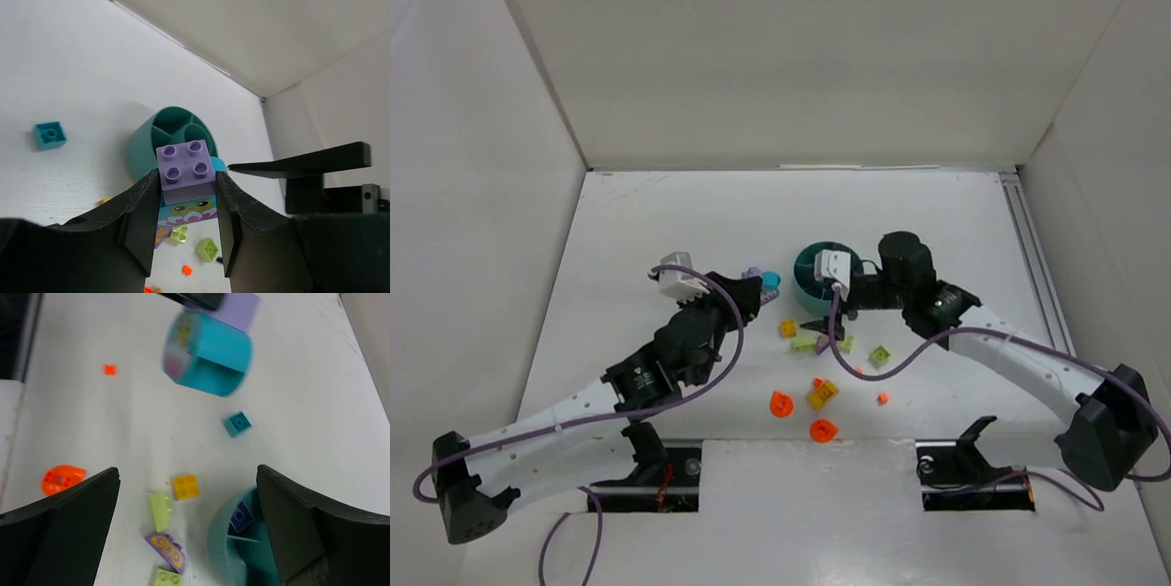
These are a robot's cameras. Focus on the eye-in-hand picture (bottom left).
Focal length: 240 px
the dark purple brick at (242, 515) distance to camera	0.314 m
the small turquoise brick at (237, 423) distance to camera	0.405 m
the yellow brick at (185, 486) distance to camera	0.338 m
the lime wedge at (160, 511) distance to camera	0.306 m
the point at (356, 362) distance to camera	0.563 m
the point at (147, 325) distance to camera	0.449 m
